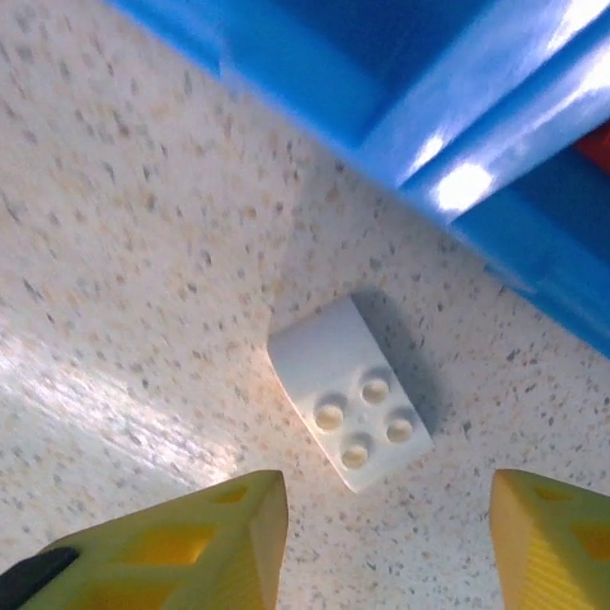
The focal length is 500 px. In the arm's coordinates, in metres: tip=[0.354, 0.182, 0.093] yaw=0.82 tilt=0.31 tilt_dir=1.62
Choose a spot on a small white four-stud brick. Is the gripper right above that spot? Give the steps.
Small white four-stud brick: at (353, 413)
Where the gripper would land: (342, 379)
Error right in the image: about 0.002 m
Error up in the image: about -0.011 m
Image right, in the arm's axes = (cos(yaw), sin(yaw)) = (cos(0.82), sin(0.82)) = (0.682, 0.731)
Image up, in the arm's axes = (-sin(yaw), cos(yaw)) = (-0.731, 0.682)
Move = error right * image right + error up * image up = 0.002 * (0.682, 0.731) + (-0.011) * (-0.731, 0.682) = (0.009, -0.006) m
Goal = tip + move = (0.354, 0.182) + (0.009, -0.006) = (0.363, 0.176) m
Length of the move = sqrt(0.009^2 + (-0.006)^2) = 0.011 m
Lined up (within 0.02 m)? 0.011 < 0.02, so yes
